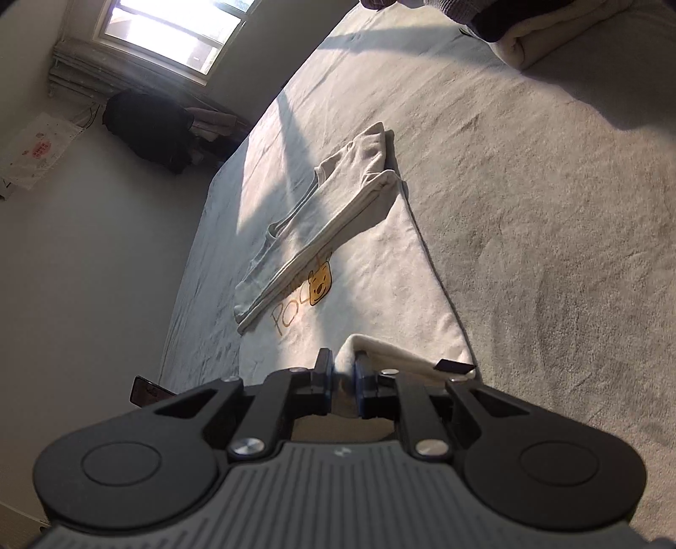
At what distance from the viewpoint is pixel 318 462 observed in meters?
0.06

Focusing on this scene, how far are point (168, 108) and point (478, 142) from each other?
2696 mm

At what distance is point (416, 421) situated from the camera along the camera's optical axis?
2.72 inches

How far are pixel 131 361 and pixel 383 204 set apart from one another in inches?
76.21

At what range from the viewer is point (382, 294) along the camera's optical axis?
0.27 m

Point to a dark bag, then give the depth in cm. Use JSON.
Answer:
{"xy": [147, 127], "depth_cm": 205.8}

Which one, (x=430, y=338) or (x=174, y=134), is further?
(x=174, y=134)

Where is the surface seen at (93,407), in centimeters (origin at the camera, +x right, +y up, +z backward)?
(-143.0, -74.0, -128.5)

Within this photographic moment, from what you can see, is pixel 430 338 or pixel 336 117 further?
pixel 336 117

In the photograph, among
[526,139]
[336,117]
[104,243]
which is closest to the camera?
[526,139]

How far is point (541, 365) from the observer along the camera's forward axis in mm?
144

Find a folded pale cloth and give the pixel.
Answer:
(561, 38)

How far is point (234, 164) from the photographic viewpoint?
1483 millimetres

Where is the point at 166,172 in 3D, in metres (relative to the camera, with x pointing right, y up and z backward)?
(-1.548, 0.961, -2.383)

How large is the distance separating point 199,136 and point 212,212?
4.502ft

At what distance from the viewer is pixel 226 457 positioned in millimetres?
57

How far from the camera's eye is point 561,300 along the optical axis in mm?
145

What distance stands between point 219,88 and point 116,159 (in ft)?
3.57

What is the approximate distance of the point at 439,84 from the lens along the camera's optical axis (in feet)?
1.02
